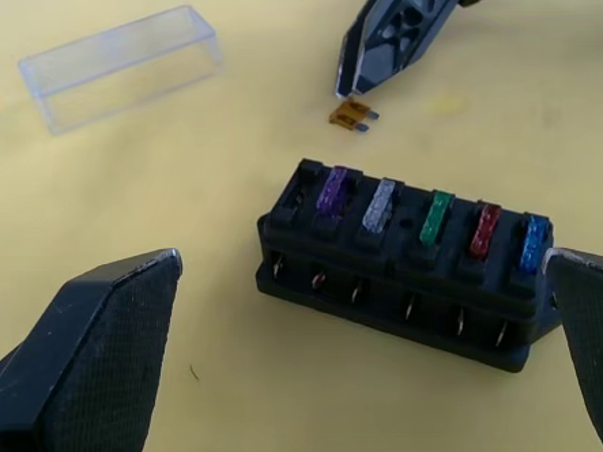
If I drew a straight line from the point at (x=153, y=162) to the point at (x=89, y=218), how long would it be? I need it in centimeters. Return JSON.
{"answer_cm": 3.8}

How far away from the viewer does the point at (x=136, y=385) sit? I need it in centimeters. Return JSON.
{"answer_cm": 8.0}

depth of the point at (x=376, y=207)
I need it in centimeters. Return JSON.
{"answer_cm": 17.0}

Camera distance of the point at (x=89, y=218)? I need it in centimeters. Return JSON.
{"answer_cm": 22.4}

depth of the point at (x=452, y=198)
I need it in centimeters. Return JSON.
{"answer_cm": 17.0}

